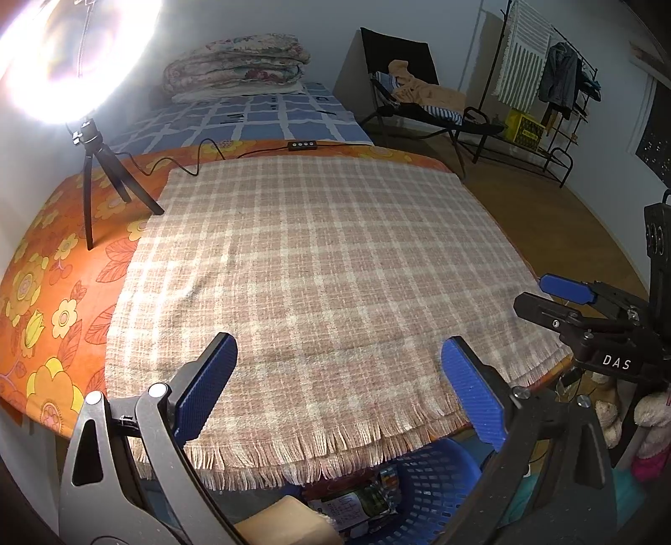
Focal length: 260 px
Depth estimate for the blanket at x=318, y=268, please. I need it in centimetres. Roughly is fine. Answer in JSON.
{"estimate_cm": 32}

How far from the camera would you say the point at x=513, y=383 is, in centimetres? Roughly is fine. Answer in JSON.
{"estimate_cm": 25}

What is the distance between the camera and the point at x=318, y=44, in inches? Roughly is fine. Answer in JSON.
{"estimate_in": 49}

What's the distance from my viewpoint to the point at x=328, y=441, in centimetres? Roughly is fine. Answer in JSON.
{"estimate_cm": 19}

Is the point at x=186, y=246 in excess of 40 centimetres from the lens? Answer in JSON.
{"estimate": false}

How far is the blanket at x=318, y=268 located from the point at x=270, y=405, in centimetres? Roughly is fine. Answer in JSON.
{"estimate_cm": 17}

